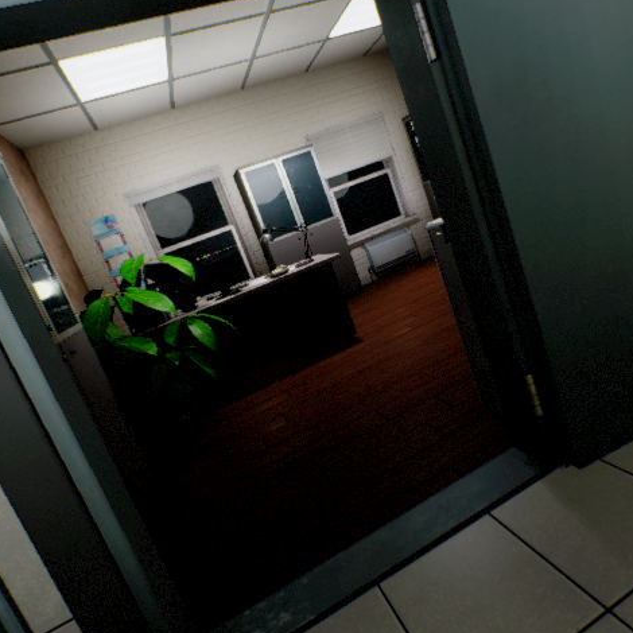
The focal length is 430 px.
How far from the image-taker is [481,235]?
61.7 inches

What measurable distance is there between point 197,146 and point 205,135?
19 cm

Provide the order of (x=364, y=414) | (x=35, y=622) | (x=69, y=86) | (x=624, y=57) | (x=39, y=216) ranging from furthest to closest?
(x=39, y=216)
(x=69, y=86)
(x=364, y=414)
(x=624, y=57)
(x=35, y=622)

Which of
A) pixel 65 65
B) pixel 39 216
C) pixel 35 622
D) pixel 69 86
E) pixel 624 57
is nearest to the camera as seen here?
pixel 35 622

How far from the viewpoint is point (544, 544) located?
1.50 m

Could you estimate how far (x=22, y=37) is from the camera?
1.21 meters

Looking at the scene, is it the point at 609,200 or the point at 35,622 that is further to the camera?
the point at 609,200

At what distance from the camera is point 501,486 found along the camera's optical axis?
1.77m

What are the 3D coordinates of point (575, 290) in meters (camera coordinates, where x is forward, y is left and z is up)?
(1.58, -0.96, 0.10)

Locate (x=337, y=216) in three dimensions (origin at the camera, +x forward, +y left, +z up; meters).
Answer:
(6.58, -0.33, 1.57)

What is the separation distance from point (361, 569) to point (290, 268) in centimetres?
321

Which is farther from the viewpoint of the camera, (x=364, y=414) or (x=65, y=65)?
(x=65, y=65)

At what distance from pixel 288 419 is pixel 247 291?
1.32 meters

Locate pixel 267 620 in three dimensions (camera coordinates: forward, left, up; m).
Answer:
(1.60, 0.17, -1.07)

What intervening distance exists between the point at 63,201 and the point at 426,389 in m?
5.17

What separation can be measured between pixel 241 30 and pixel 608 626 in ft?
16.6

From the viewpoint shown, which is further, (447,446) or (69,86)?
(69,86)

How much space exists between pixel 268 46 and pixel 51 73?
91.1 inches

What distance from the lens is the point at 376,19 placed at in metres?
5.18

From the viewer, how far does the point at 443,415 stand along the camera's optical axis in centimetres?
247

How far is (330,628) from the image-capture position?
1.51 metres

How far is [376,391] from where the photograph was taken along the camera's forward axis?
3.08 meters

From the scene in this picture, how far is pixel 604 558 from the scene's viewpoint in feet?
4.53
